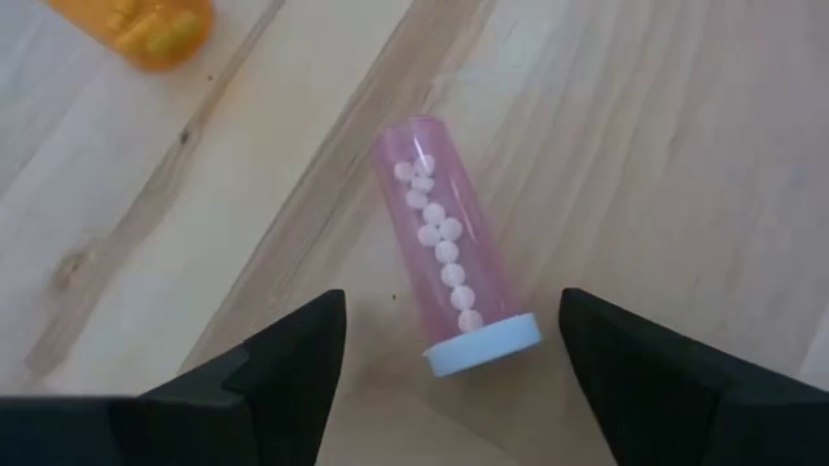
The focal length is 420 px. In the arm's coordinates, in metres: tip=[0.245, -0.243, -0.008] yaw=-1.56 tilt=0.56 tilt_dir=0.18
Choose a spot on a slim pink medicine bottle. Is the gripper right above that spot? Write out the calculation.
Slim pink medicine bottle: at (443, 246)
Spot straight below the gripper: (456, 310)
Gap right in the image ≈ -0.003 m
Gap up in the image ≈ 0.017 m
Image right, in the arm's axes = (cos(yaw), sin(yaw)) = (cos(-1.56), sin(-1.56)) = (0.011, -1.000)
Image up, in the arm's axes = (-sin(yaw), cos(yaw)) = (1.000, 0.011)
Move = gap right × image right + gap up × image up = -0.003 × (0.011, -1.000) + 0.017 × (1.000, 0.011) = (0.017, 0.003) m
New position = tip + move = (0.245, -0.243) + (0.017, 0.003) = (0.262, -0.240) m
Length of the move = √(0.017² + 0.003²) = 0.017 m
Lined up (within 0.02 m)? 0.017 < 0.02, so yes
